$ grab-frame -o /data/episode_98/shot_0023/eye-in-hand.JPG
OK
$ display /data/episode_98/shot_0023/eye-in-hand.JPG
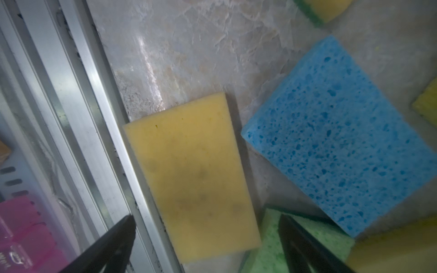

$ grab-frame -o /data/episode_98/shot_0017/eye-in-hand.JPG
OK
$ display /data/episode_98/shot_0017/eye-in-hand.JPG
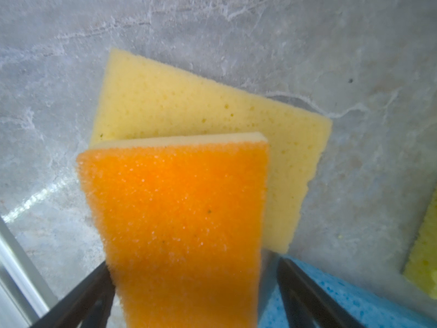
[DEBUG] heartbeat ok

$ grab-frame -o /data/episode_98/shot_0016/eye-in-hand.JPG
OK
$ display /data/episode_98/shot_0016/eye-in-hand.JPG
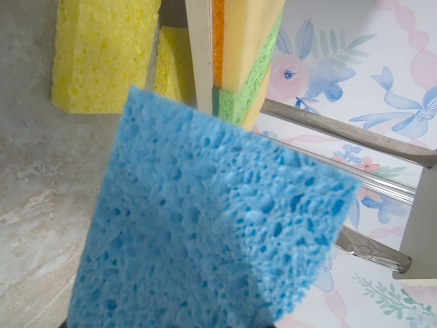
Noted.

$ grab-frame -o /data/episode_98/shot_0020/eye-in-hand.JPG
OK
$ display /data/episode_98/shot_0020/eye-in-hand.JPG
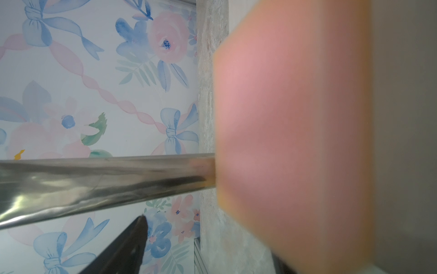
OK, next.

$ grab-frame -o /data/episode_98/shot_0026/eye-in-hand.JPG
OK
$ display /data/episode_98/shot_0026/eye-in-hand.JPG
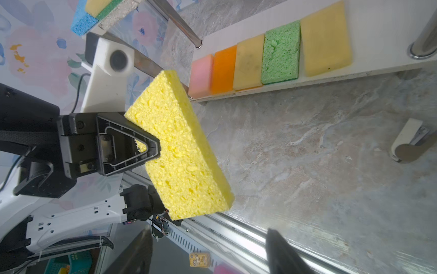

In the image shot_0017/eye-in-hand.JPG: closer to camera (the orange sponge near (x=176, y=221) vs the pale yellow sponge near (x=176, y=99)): The orange sponge
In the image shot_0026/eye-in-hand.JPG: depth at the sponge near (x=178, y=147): 15cm
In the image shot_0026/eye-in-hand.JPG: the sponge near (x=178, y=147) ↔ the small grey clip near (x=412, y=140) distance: 37cm
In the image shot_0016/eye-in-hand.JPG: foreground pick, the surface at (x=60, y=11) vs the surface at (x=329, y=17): The surface at (x=60, y=11)
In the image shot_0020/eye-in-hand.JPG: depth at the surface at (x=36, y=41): 36cm
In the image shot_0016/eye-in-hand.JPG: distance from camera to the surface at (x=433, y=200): 39cm
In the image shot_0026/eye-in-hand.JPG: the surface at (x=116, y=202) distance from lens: 44cm
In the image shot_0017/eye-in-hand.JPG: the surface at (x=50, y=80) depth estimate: 10cm
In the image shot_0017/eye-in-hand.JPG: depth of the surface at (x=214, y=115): 10cm
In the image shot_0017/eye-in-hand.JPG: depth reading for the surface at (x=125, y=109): 9cm
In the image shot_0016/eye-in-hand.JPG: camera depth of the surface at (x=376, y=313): 68cm
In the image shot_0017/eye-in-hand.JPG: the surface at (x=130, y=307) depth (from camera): 8cm
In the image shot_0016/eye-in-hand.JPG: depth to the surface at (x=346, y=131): 45cm
